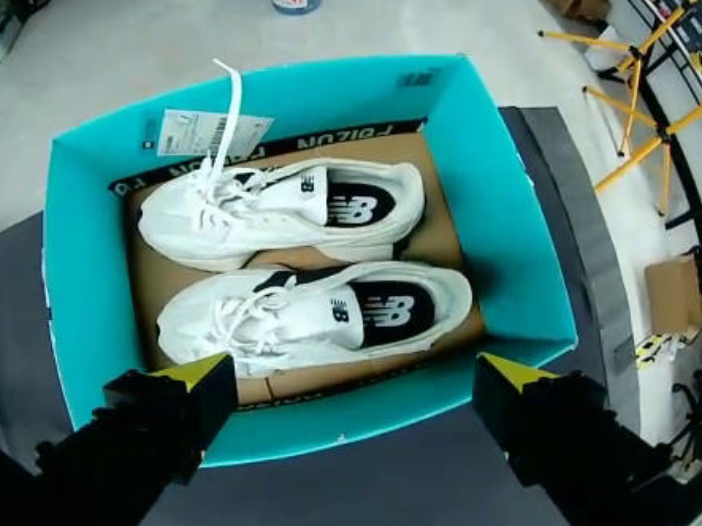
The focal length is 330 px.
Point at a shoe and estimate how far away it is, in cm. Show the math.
Pixel: (281, 319)
Edge pixels: (312, 272), (318, 365)
Apparent size = sqrt((318 - 312)^2 + (365 - 272)^2) = 93 px
Actual size ≈ 7.6 cm
Distance = focal length * actual size / apparent size = 330 * 7.6 / 93 = 27.0 cm
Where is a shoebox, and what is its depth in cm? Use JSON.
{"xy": [422, 110], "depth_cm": 35.7}
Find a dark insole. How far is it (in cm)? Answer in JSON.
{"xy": [398, 308], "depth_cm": 30.8}
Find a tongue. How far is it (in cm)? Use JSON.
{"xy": [303, 195], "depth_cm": 27.0}
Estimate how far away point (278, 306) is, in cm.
25.6
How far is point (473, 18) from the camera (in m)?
1.61
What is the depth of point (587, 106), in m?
1.57
